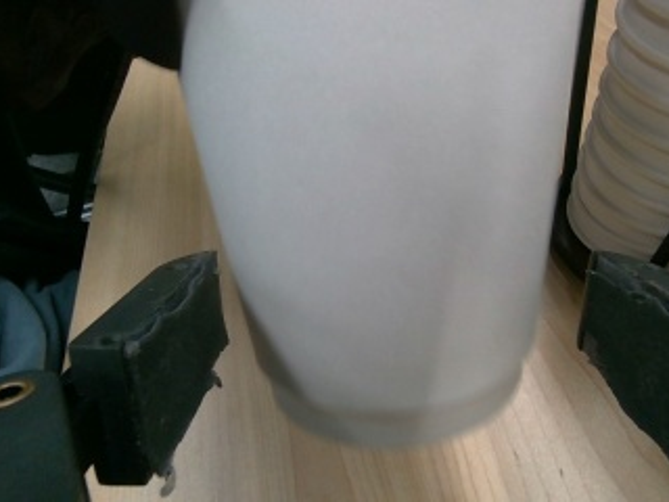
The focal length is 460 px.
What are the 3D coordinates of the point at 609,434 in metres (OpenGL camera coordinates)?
(0.112, -0.075, -0.177)

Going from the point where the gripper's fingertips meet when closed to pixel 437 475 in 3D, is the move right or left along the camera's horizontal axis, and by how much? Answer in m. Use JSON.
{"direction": "right", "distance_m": 0.026}

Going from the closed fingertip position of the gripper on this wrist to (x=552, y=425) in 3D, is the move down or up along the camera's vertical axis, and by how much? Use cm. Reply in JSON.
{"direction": "down", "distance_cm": 6.7}

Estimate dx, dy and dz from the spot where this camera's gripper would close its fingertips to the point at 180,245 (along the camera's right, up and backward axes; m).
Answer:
(-0.112, 0.010, -0.179)

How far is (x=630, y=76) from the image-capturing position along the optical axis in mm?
156

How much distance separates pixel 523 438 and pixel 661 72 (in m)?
0.15

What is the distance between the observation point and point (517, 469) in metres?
0.18

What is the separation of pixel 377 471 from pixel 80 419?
6.00 inches

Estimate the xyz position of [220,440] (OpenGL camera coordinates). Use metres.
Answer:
(-0.051, -0.086, -0.210)

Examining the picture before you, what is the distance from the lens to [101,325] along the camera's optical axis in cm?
6.9

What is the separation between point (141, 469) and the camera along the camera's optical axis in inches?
2.68

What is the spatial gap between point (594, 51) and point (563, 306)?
0.776ft

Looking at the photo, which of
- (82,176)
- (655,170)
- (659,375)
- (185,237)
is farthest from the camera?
(82,176)

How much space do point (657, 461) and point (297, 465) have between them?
0.14 m

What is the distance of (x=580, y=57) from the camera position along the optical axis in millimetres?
185

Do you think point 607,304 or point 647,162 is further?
point 647,162

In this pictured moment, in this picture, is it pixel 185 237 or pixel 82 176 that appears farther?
pixel 82 176

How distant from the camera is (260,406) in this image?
216 mm

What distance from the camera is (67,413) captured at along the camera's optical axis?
60 mm

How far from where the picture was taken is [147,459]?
0.07 meters

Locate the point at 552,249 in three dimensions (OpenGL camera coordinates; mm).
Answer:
(117, 1, -236)

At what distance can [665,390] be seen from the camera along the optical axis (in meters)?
0.07

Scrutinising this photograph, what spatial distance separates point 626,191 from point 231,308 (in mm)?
201

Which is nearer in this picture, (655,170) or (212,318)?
(212,318)

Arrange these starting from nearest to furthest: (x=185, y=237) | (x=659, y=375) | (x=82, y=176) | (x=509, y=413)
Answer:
(x=659, y=375) < (x=509, y=413) < (x=185, y=237) < (x=82, y=176)

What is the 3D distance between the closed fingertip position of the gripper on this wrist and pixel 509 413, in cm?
11.7

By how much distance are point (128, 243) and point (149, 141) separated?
0.352 feet
